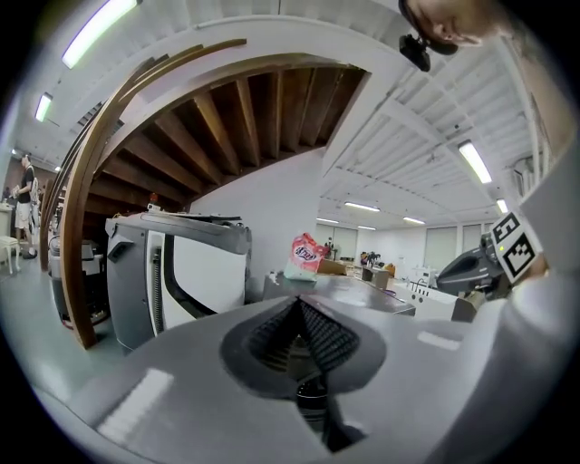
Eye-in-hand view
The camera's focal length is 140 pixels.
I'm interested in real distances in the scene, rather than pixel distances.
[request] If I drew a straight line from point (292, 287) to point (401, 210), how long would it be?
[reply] approximately 5.10 m
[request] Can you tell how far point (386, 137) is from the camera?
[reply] approximately 1.46 m
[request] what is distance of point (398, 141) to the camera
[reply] approximately 1.45 m
